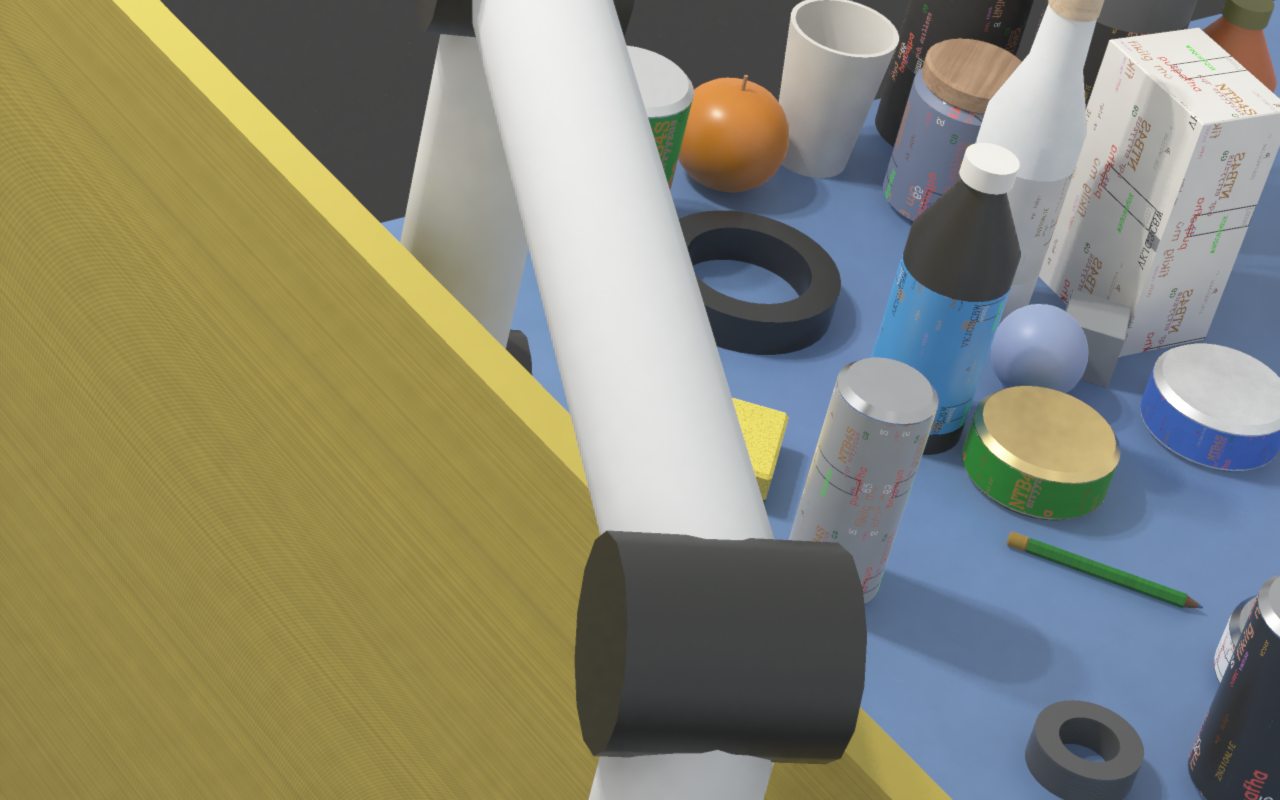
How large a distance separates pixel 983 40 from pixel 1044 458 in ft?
1.150

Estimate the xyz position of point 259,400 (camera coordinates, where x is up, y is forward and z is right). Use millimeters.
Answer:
(0, 1353, -167)

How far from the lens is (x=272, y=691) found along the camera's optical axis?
1410 millimetres

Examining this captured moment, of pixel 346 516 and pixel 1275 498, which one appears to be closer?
pixel 346 516

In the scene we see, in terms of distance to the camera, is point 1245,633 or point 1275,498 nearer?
point 1245,633

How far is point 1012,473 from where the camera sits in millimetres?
1706

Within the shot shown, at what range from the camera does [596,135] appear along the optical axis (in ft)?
3.661

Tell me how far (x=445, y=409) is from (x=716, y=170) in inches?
26.90

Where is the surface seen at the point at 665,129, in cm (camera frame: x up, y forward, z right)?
(15.7, 178.5, 1.5)

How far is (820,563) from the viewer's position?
978mm

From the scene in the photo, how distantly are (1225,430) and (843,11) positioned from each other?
1.242ft

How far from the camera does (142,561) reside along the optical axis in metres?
1.485

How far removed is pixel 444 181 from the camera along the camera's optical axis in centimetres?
127.3

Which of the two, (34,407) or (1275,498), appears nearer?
(34,407)

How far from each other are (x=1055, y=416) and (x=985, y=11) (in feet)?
1.036

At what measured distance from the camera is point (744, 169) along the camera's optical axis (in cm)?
188.8

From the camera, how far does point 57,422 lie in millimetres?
1522
